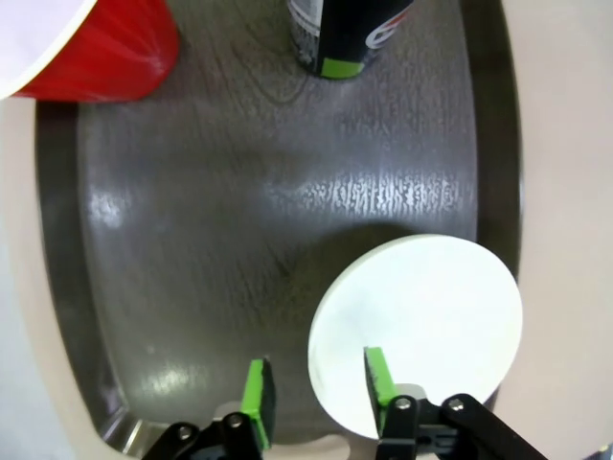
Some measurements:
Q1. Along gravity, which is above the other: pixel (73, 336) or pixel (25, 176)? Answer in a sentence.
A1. Pixel (73, 336) is higher.

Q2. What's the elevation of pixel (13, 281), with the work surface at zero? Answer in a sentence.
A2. Its height is 0.0 cm.

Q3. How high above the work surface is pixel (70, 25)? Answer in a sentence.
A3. It's 11.3 cm up.

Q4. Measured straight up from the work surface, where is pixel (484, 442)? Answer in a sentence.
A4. Its height is 13.8 cm.

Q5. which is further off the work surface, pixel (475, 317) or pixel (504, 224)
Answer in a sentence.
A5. Pixel (475, 317) is higher.

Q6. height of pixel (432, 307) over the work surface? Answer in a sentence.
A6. Its height is 6.1 cm.

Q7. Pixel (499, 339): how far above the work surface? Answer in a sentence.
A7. It's 6.2 cm up.

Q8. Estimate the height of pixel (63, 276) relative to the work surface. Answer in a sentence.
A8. Its height is 1.9 cm.

